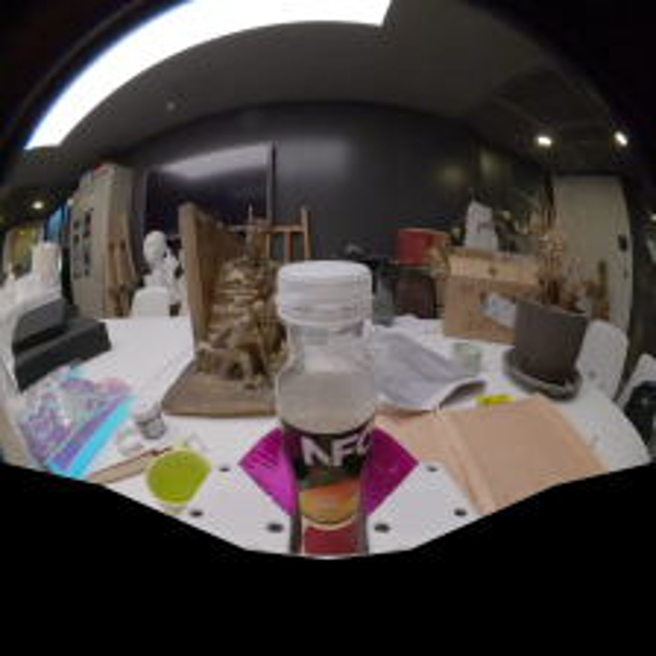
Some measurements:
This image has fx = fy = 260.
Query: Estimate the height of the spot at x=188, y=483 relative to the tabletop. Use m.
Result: 0.046
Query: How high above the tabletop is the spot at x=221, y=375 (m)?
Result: 0.043
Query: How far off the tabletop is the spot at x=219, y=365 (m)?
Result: 0.053
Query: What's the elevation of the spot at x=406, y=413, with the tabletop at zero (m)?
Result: 0.000
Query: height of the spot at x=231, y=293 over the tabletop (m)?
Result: 0.186
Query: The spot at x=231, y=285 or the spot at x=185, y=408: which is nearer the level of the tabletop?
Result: spot at x=185, y=408
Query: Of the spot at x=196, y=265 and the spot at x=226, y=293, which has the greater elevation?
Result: spot at x=196, y=265
